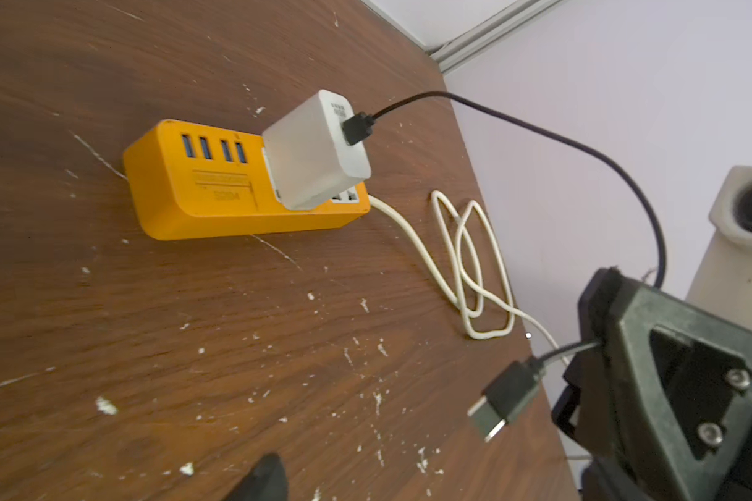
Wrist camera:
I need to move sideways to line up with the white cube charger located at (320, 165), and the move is 6.2 centimeters left.
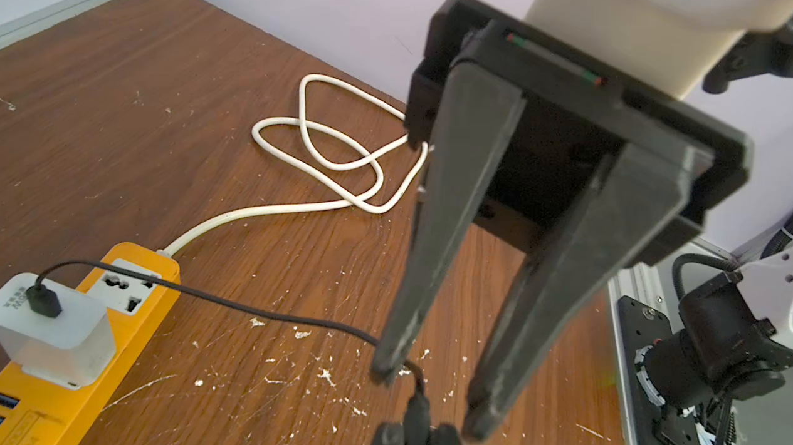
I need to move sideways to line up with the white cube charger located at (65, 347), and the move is 18.0 centimeters left.
